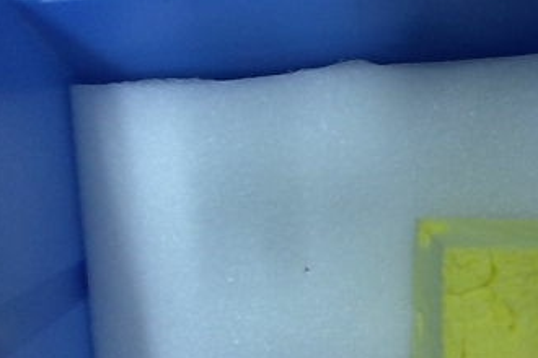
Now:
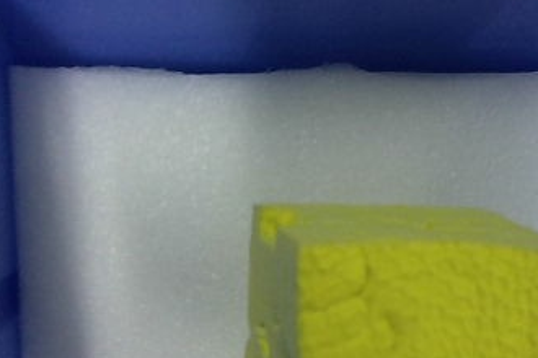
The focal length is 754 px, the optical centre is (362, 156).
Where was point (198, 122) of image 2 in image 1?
[229, 122]
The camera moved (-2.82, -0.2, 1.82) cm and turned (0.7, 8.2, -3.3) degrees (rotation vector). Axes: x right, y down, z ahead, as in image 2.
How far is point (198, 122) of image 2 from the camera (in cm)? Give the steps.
Same point in image 1: (229, 122)
Lens distortion: small
Without the rotation = (229, 122) rotated by (-0.7, -8.2, 3.3) degrees = (116, 119)
Shift in x = 116 - 198 = -82 px
Pixels from centre = 116 - 362 = -246 px
Depth = (focal length * move right - pixels from centre * move ahead) / shift = (754 * (-2.82) - (-246) * 1.82) / (-82) = (-2126.28 - (-447.72)) / (-82) = -1678.56 / (-82) = 20.5 cm
